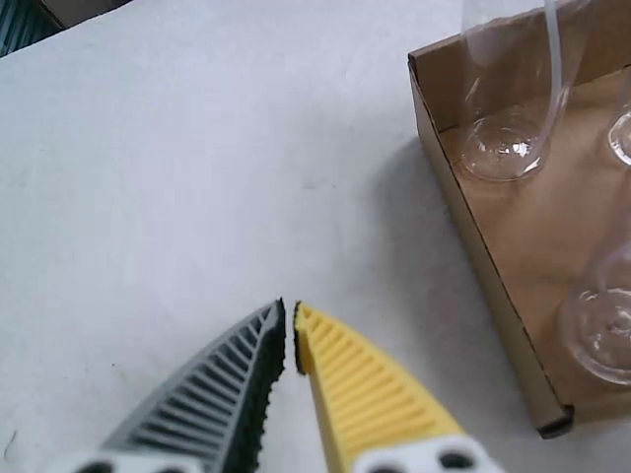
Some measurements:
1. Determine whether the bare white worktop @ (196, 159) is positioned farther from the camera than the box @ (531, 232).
yes
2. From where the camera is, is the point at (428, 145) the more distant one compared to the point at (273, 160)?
no
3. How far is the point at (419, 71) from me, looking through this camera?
0.180 metres
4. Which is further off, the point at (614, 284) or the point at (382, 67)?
the point at (382, 67)
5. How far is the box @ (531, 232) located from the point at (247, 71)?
0.173 metres
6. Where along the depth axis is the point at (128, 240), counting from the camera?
0.233 metres
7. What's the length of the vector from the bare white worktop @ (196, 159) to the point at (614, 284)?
0.200 metres
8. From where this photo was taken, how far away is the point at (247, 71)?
0.259 metres
